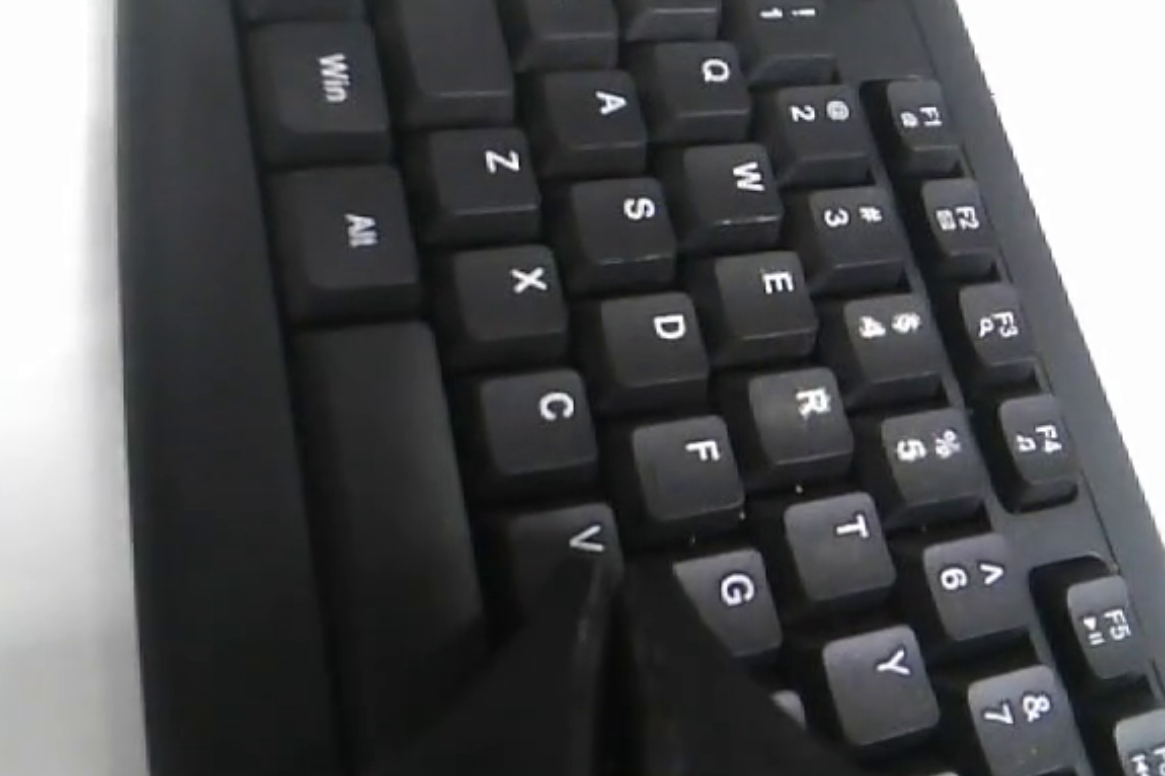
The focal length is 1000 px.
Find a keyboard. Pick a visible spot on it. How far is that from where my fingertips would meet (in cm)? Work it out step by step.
Where the fingertips would meet: pixel (613, 685), depth ≈ 12.0 cm
Keyboard: pixel (643, 347), depth ≈ 14.2 cm
Forward = object depth - fingertip depth = 14.2 - 12.0 = 2.2 cm
Right of the fingertips ≈ 0.5 cm
Down from the fingertips ≈ -4.2 cm
Straight-line distance = sqrt(forward^2 + right^2 + down^2) = sqrt(2.2^2 + 0.5^2 + (-4.2)^2) = 4.8 cm
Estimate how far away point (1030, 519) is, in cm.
15.3
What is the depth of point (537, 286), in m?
0.14
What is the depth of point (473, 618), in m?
0.12
